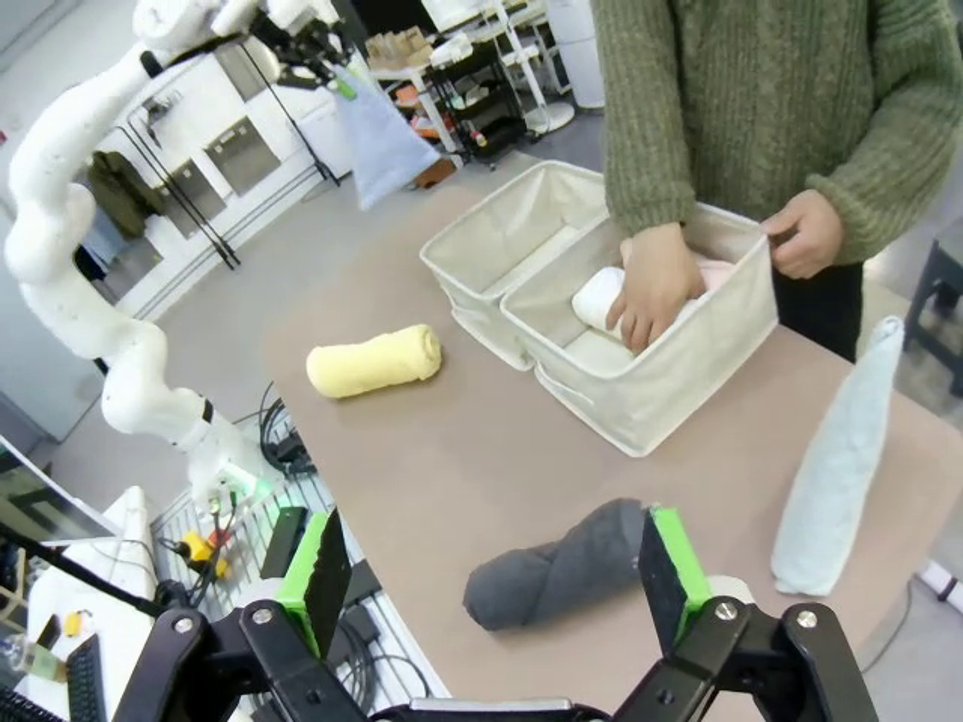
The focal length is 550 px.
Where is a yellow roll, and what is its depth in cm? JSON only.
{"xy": [399, 357], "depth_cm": 80.7}
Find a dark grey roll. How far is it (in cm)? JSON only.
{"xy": [527, 587], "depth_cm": 49.1}
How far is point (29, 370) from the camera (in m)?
3.256
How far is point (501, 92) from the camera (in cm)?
303.7
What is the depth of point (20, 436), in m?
3.293
